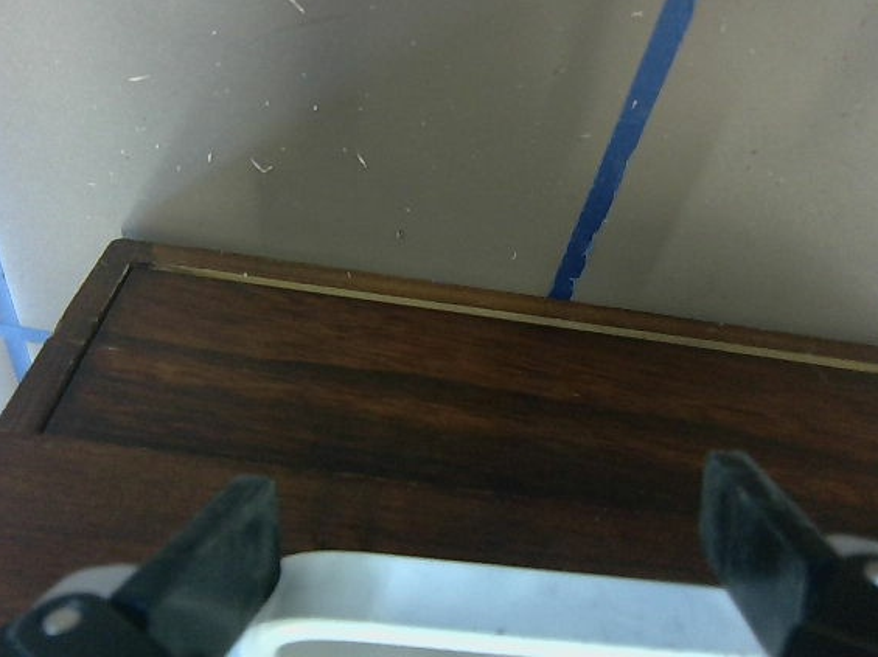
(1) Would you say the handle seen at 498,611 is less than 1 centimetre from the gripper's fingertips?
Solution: No
